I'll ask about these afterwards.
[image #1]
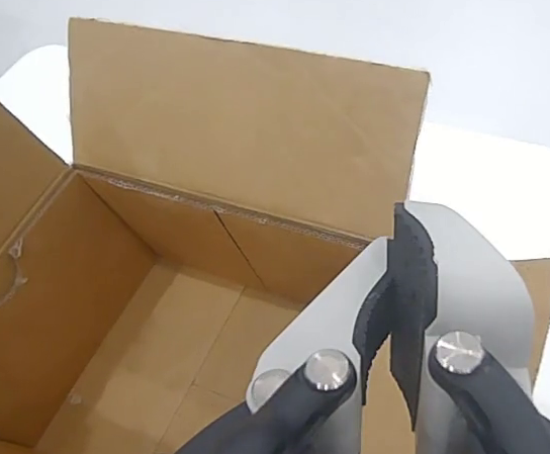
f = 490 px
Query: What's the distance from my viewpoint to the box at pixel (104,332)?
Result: 51.0 centimeters
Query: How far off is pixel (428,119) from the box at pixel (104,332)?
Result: 115.5 centimeters
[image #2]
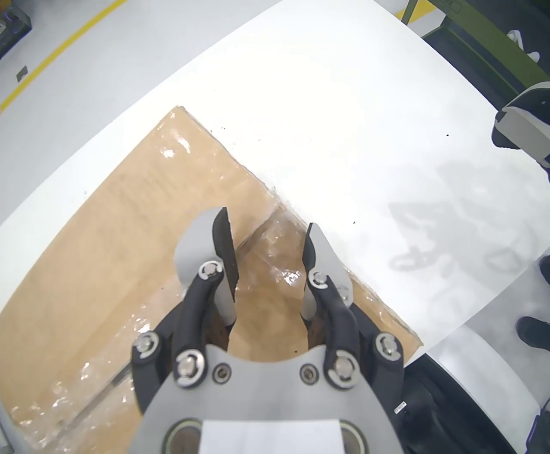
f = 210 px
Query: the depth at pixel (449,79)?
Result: 29.6 centimeters
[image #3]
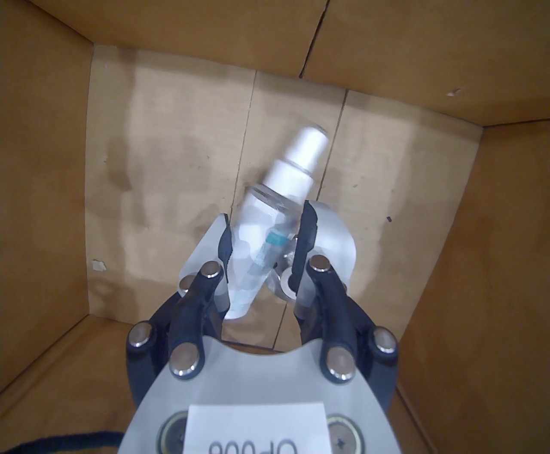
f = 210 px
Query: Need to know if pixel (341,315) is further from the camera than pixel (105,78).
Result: no
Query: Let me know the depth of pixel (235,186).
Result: 15.0 centimeters
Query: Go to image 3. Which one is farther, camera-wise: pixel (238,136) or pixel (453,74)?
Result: pixel (238,136)
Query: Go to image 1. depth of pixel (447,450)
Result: 8.3 centimeters
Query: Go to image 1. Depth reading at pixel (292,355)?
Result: 9.4 centimeters
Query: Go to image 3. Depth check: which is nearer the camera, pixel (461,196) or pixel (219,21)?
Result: pixel (219,21)
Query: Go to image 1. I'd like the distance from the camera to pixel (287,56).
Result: 34.6 centimeters
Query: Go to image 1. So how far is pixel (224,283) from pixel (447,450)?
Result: 46.7 centimeters
